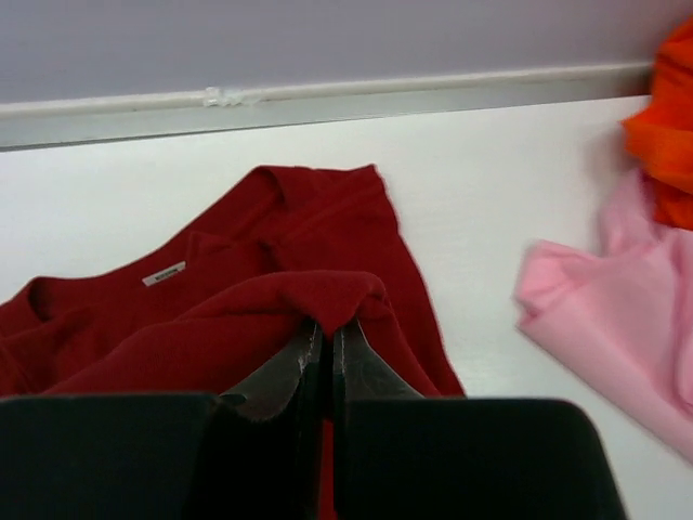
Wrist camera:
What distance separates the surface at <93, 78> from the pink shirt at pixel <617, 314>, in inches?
14.1 inches

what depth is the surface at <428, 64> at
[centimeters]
30.8 centimeters

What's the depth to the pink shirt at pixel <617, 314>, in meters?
0.244 meters

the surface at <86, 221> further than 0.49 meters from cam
no

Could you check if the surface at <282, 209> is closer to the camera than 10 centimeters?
no

